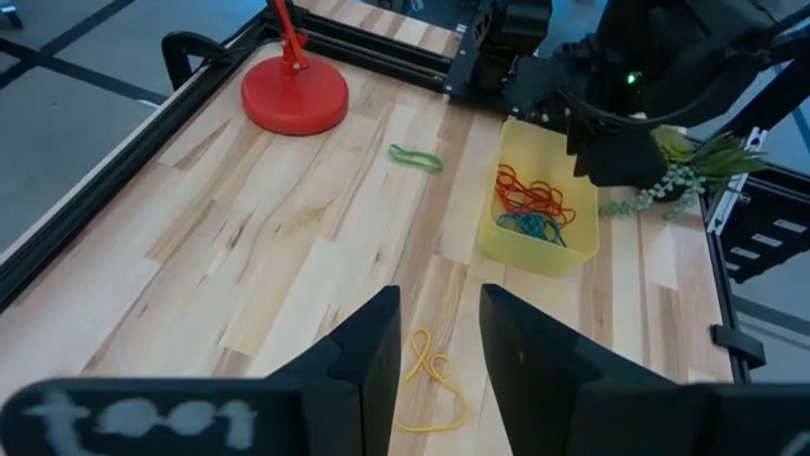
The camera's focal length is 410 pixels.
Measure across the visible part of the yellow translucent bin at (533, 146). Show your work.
Actual size ~ 14.6 cm
Edges: (489, 187), (597, 214)
Apparent size = sqrt((597 - 489)**2 + (214 - 187)**2) = 111 px
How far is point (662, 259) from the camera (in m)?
0.540
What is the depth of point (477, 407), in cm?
39.3
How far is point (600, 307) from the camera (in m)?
0.481
